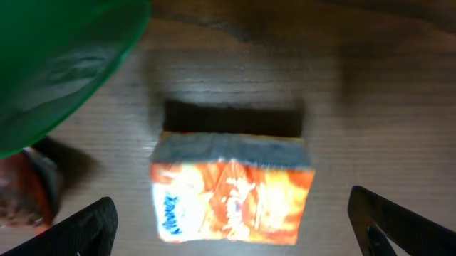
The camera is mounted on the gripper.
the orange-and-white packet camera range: 9.8cm.
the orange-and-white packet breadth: 6.8cm.
